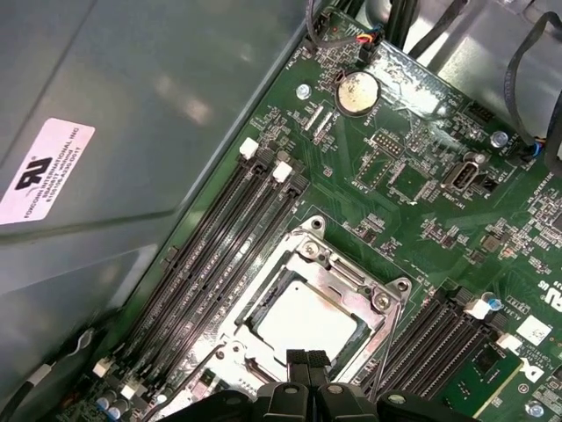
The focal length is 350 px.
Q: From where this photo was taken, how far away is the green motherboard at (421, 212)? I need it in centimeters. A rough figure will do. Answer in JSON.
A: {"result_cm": 18}
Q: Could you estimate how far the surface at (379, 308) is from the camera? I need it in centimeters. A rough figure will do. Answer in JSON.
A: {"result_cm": 18}
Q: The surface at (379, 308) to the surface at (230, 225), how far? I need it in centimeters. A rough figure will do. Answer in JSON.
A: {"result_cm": 9}
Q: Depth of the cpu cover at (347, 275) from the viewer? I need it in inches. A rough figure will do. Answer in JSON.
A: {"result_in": 7}
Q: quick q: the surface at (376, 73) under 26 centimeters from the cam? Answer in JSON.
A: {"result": true}
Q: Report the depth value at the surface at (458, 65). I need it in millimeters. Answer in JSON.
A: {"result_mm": 184}
